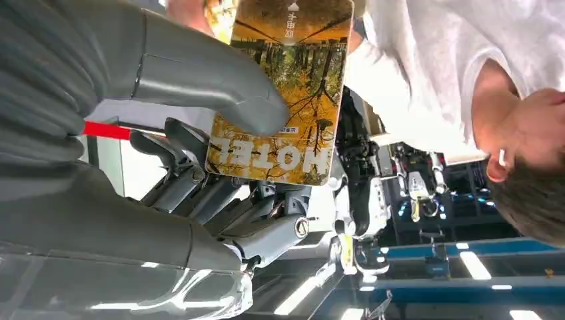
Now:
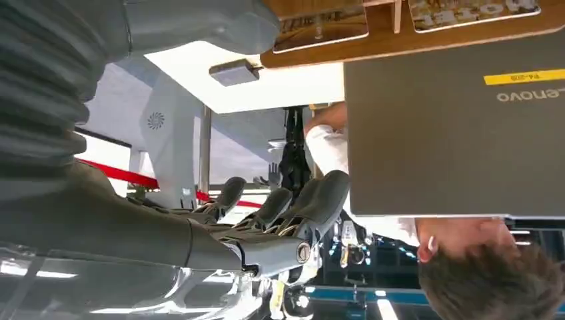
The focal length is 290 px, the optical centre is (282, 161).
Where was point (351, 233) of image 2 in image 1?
[419, 185]
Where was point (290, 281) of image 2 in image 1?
[357, 234]
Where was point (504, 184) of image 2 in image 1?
out of view
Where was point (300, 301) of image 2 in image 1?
[374, 254]
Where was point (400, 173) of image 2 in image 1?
out of view
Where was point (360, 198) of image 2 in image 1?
out of view
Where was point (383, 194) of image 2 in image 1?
out of view
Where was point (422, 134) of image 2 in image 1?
out of view
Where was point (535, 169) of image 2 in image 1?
out of view
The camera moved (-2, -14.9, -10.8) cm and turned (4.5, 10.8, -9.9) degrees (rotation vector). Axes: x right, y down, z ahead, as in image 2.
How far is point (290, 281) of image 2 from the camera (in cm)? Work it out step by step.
Same point in image 1: (357, 234)
Lens distortion: small
Corrected for the turn = (357, 234) rotated by (-4.5, -10.8, 9.9) degrees = (287, 264)
Shift in y = 264 - 281 = -17 px
Pixels from centre = 264 - 161 = 103 px
Depth = (focal length * move down - pixels from centre * move ahead) / shift = (290 * (-14.9) - 103 * (-10.8)) / (-17) = (-4321 - (-1112.4)) / (-17) = -3208.6 / (-17) = 188.7 cm
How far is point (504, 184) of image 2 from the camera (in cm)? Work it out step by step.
Same point in image 1: out of view, so can't triangulate
Depth by eye ≈ 25.6 cm
